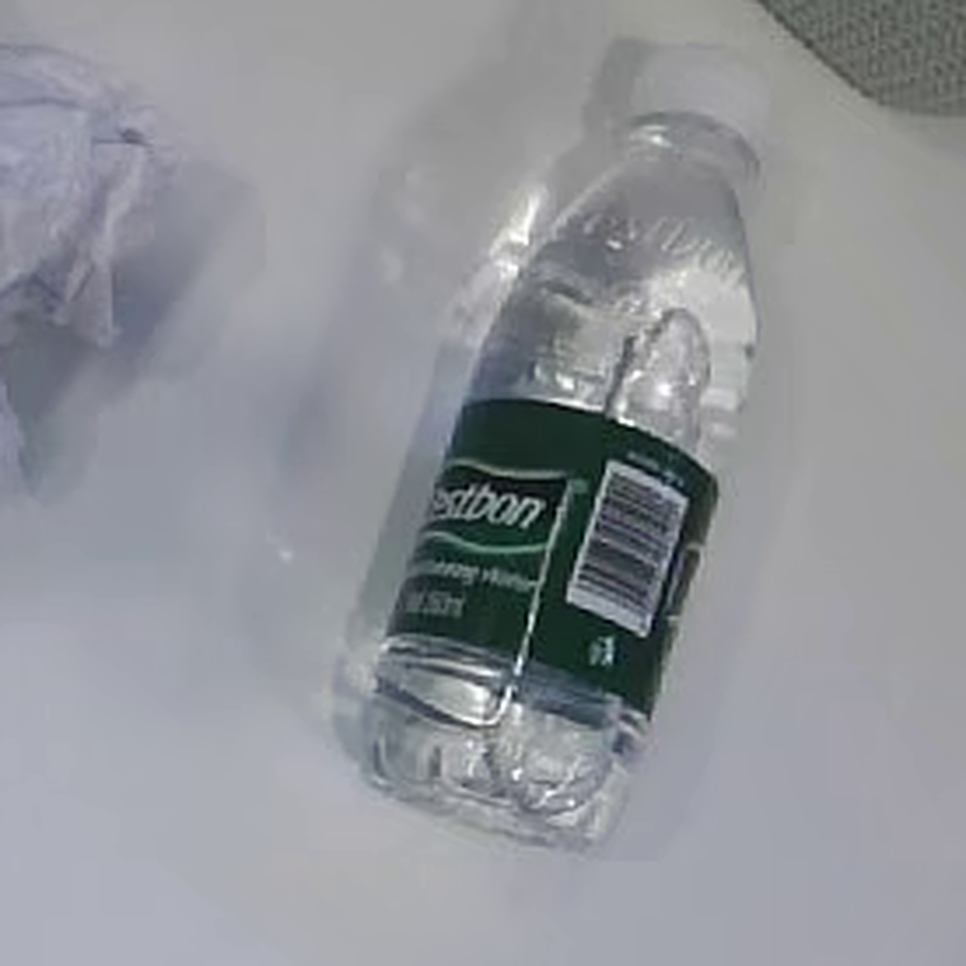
The true length of the bottle, not its pixel size, is 18 cm.
The bottle is roughly 5 cm across.
The white cap lies at roughly 38 cm from the camera.
